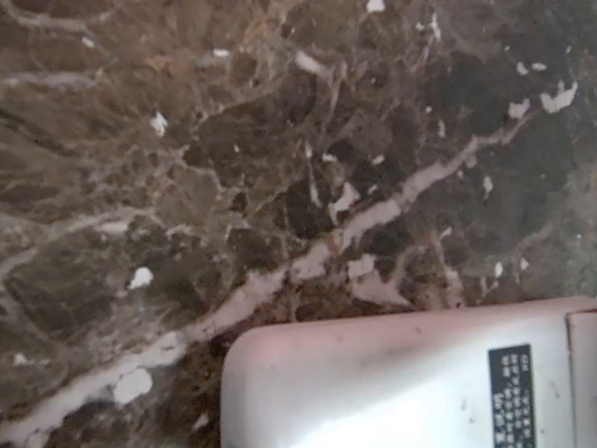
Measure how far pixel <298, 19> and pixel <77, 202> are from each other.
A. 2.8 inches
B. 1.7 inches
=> A
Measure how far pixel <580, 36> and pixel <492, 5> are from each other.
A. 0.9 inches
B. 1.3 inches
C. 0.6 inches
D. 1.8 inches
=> D
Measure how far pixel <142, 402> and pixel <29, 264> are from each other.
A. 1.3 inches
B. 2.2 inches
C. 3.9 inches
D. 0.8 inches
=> A
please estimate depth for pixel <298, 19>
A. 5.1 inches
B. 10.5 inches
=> A
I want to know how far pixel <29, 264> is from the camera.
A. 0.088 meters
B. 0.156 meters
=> A
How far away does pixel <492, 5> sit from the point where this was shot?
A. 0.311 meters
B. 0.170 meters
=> B
